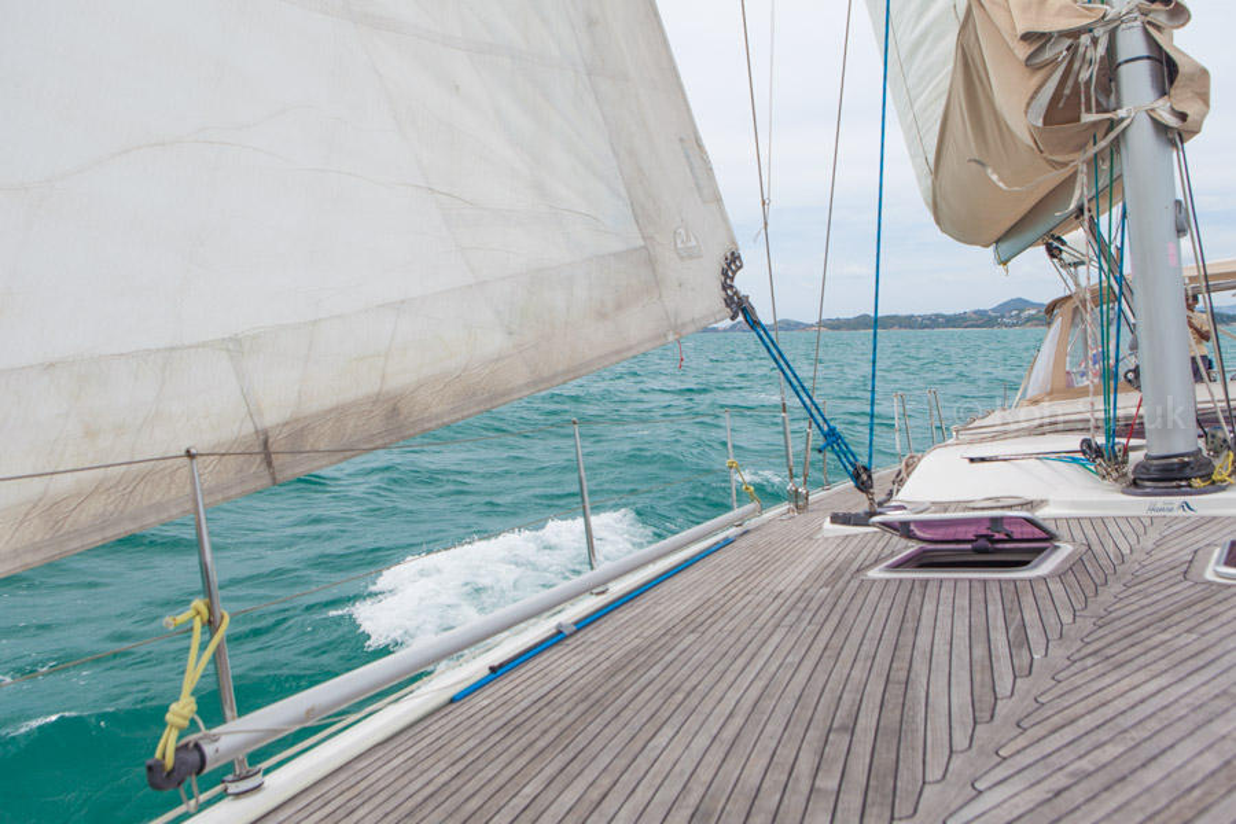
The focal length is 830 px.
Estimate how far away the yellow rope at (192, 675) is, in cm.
169.2
